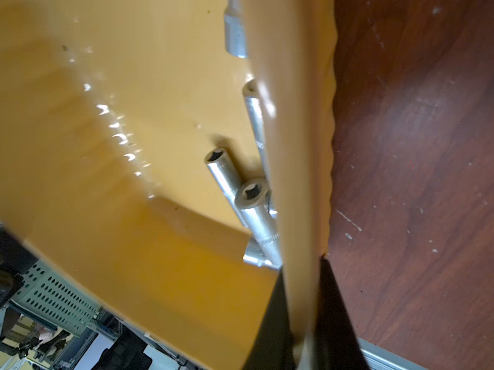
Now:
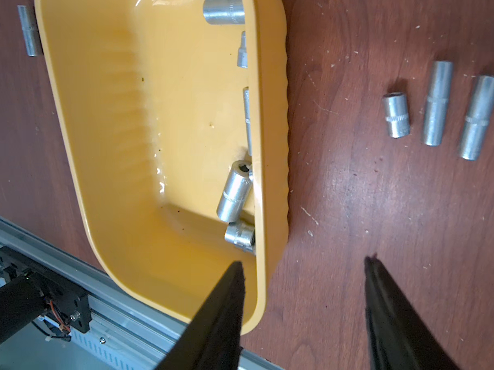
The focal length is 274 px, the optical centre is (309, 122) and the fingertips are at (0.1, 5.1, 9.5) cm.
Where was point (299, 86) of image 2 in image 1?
[348, 48]
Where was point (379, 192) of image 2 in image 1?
[470, 218]
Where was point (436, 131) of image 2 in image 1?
out of view
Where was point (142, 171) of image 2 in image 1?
[113, 174]
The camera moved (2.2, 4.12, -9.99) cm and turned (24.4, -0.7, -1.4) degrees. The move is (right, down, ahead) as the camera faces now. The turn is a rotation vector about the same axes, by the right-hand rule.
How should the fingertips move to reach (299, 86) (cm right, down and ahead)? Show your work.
Same point in image 1: (348, 48)
Lens distortion: small
Corrected for the turn = (348, 48) rotated by (-24.4, 0.7, 1.4) degrees = (351, 168)
Shift in y = 168 - 86 = 82 px
Pixels from centre = 168 - 122 = 46 px
Depth = (focal length * move down - pixels from centre * move ahead) / shift = (274 * 4.12 - 46 * (-9.99)) / 82 = (1128.88 - (-459.54)) / 82 = 1588.42 / 82 = 19.4 cm
Right of the camera = (x - centre x) * depth / focal length = (299 - 309) * 19.4 / 274 = -0.7 cm
Down from the camera = (y - centre y) * depth / focal length = (86 - 122) * 19.4 / 274 = -2.5 cm
From the fingertips = (right, down, depth) - fingertips = (-0.7, -2.5, 19.4) - (0.1, 5.1, 9.5) = (-0.8, -7.6, 9.9) cm
Is that point where the fingertips would close? no
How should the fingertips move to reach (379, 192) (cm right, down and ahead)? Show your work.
Same point in image 1: (470, 218)
Lens distortion: small
Corrected for the turn = (470, 218) rotated by (-24.4, 0.7, 1.4) degrees = (521, 392)
Shift in y = 392 - 192 = 200 px
Pixels from centre = 392 - 122 = 270 px
Depth = (focal length * move down - pixels from centre * move ahead) / shift = (274 * 4.12 - 270 * (-9.99)) / 200 = (1128.88 - (-2697.3)) / 200 = 3826.18 / 200 = 19.1 cm
Right of the camera ≈ 4.8 cm
Down from the camera ≈ 4.5 cm
From the fingertips = (right, down, depth) - fingertips = (4.8, 4.5, 19.1) - (0.1, 5.1, 9.5) = (4.7, -0.6, 9.6) cm
Is that point where the fingertips would close? no
